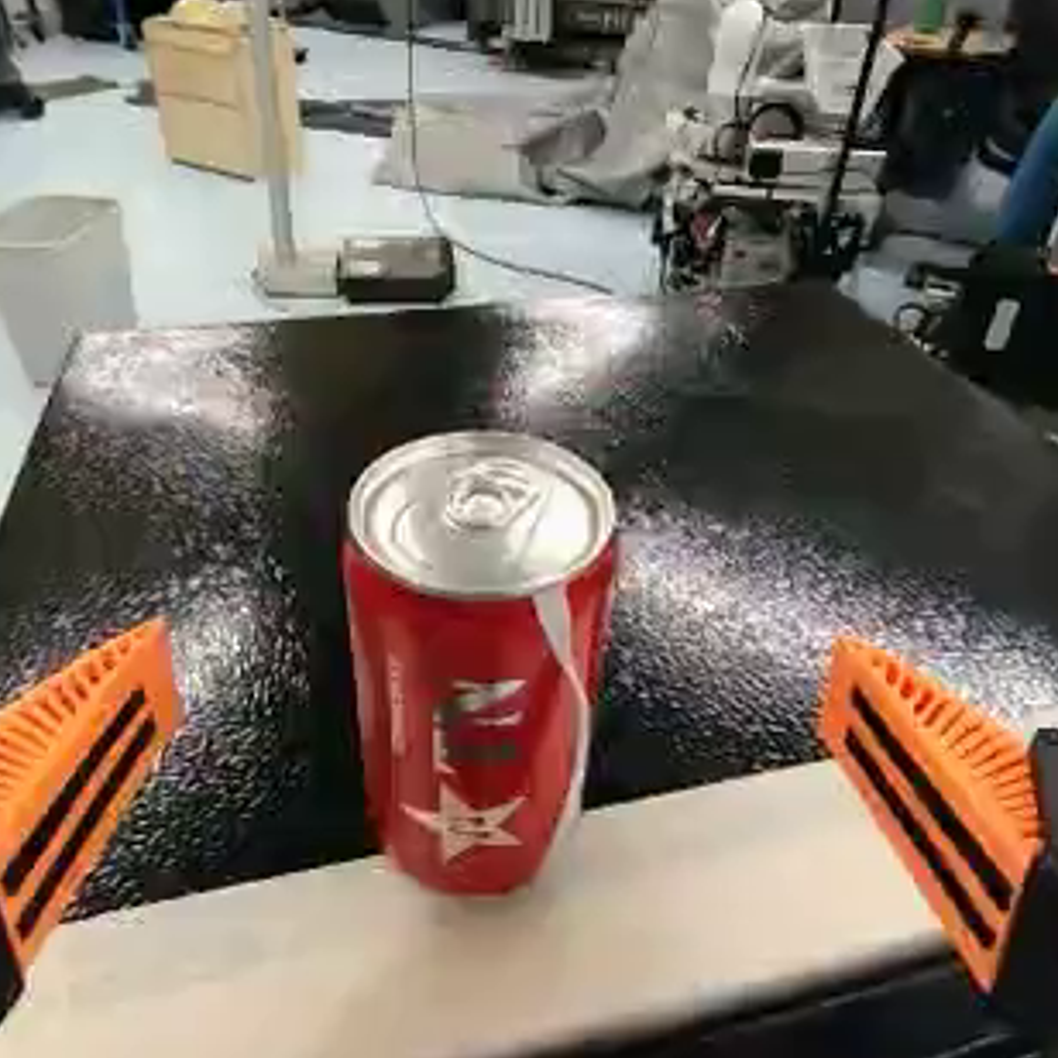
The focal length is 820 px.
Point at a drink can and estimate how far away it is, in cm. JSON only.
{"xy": [437, 723], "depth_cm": 17.5}
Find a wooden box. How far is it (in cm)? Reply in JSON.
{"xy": [211, 84], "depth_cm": 324.2}
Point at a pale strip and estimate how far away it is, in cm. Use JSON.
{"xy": [231, 994], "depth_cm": 19.4}
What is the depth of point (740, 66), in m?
2.173
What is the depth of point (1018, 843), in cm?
11.7
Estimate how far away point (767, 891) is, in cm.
21.4
